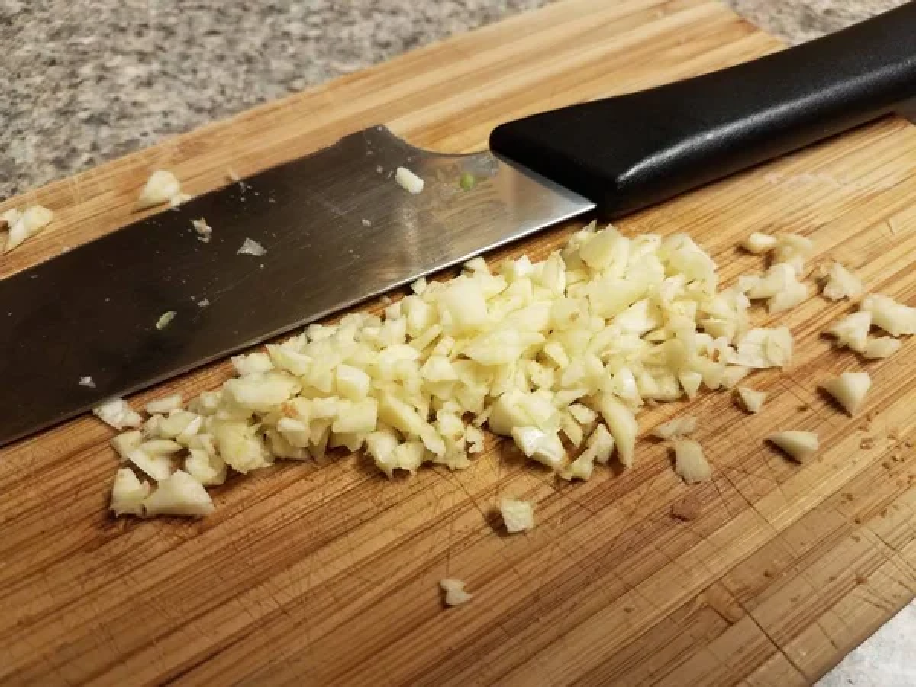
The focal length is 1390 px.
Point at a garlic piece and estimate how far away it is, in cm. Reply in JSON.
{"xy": [179, 498], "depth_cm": 24.2}
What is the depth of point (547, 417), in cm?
25.2
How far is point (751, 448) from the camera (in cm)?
25.5
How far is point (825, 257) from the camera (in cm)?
28.6
